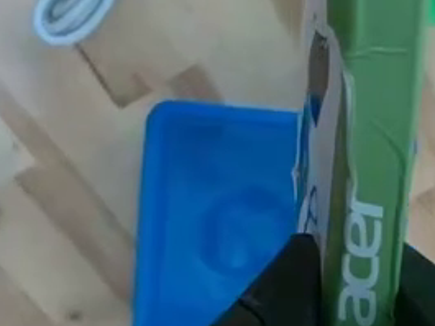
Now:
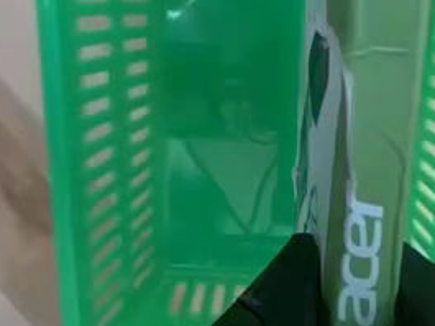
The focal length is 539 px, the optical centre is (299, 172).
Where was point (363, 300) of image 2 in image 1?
moved
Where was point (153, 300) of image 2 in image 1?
hidden
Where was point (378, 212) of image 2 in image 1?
moved
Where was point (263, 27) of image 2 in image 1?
out of view
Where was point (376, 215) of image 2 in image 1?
moved
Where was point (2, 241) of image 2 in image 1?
out of view
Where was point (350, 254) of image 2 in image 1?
moved
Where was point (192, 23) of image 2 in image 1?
out of view
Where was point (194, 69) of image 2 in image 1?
out of view
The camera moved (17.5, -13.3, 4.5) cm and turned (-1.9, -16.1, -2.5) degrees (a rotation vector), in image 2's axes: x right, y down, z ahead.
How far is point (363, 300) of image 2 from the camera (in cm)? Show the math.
Same point in image 1: it moved, so can't triangulate
Estimated depth ≈ 7.7 cm
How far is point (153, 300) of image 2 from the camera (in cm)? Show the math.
Same point in image 1: hidden, so can't triangulate
Estimated depth ≈ 18.9 cm
